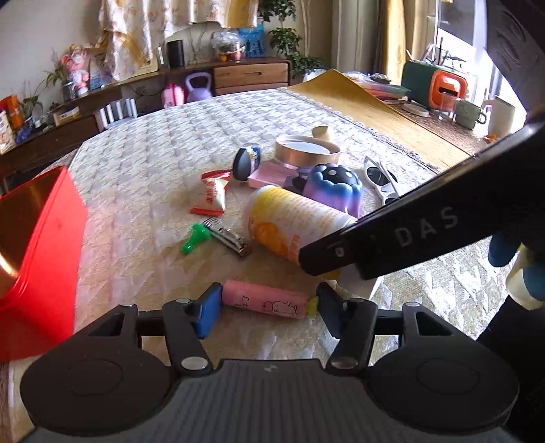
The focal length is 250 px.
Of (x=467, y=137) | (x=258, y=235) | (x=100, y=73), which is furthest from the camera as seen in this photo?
(x=100, y=73)

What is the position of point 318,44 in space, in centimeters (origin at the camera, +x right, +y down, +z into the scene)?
(36.8, -137.5, 153.8)

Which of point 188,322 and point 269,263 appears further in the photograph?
point 269,263

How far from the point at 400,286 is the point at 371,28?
1.93m

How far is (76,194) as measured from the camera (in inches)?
8.48

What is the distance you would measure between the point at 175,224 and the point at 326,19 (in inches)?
79.20

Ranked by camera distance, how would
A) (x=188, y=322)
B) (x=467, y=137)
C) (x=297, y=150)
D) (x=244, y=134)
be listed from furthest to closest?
(x=467, y=137) → (x=244, y=134) → (x=297, y=150) → (x=188, y=322)

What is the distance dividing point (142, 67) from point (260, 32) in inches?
35.09

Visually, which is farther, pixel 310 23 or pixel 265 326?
pixel 310 23

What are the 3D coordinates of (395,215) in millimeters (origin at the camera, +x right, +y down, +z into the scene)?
(38, -4, 71)

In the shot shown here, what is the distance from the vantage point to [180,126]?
424 millimetres

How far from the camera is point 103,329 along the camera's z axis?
0.229 ft

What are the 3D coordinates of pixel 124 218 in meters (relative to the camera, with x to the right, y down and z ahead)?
(-0.148, -0.009, 0.231)

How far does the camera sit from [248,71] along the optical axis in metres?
1.44

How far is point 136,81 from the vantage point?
129.2cm

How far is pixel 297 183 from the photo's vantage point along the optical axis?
22.4 cm

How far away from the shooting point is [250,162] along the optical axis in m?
0.26

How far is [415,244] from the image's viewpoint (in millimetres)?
69

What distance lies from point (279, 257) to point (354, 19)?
1.91m

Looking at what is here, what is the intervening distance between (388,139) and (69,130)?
6.120ft

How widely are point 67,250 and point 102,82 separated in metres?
1.89

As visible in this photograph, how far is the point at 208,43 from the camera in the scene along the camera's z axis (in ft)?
4.89
